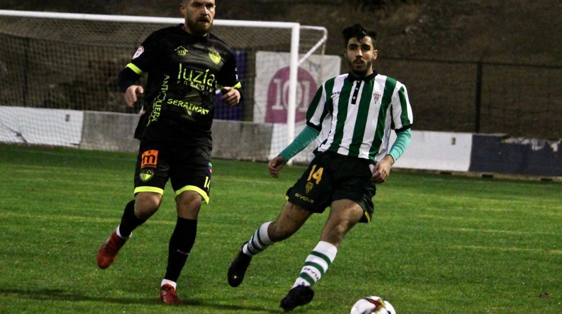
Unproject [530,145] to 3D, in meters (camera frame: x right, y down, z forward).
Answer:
(4.85, -0.23, 37.56)

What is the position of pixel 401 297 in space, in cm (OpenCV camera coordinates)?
(80, 93, 1270)

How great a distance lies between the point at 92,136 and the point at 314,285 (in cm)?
2760

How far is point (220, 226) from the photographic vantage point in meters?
19.5

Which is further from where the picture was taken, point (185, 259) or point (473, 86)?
point (473, 86)

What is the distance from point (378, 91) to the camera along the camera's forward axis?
12281 millimetres

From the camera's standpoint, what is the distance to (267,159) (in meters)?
39.3

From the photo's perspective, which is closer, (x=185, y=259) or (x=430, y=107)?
(x=185, y=259)

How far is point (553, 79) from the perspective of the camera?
64062 millimetres

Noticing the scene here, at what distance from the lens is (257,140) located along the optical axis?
39.4m

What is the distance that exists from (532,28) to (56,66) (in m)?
18.2

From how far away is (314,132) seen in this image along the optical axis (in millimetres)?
12805

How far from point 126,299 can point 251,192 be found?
15061mm

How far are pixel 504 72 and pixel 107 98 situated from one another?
66.8 ft

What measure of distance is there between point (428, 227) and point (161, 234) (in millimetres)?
3981

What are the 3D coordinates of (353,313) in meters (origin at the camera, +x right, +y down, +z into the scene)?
(0.39, 0.85, 10.51)

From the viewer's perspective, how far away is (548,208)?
26109 mm

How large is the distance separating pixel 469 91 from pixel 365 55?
50027 millimetres

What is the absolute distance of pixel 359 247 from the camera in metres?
17.4

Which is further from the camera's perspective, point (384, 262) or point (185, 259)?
point (384, 262)

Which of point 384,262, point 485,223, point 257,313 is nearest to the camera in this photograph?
point 257,313

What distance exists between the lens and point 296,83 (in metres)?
39.4

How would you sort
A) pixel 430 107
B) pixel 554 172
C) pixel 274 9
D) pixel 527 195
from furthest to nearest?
pixel 274 9, pixel 430 107, pixel 554 172, pixel 527 195
